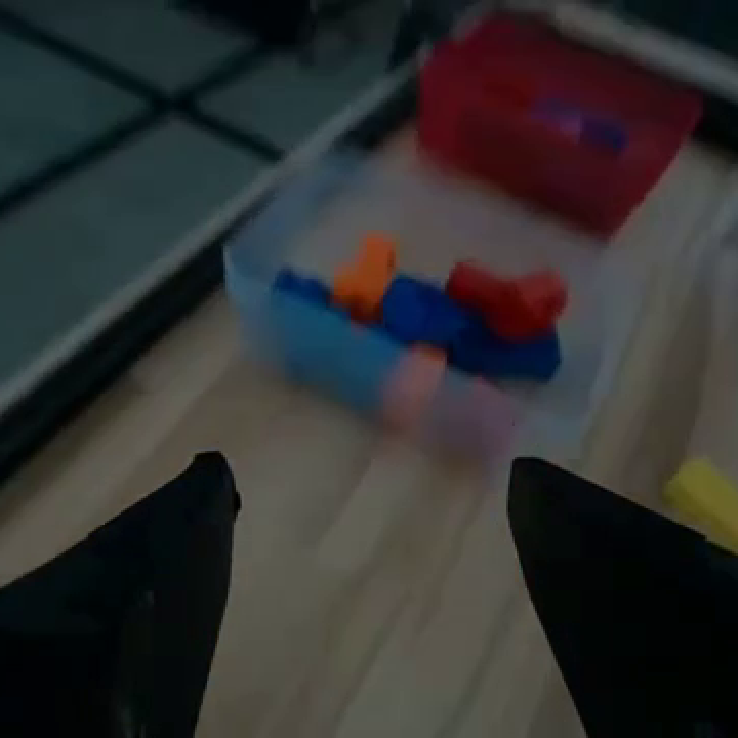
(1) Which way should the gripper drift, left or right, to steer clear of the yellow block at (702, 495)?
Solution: left
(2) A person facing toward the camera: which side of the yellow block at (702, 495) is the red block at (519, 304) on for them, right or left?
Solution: right
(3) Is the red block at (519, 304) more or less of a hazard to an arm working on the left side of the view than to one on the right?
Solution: less
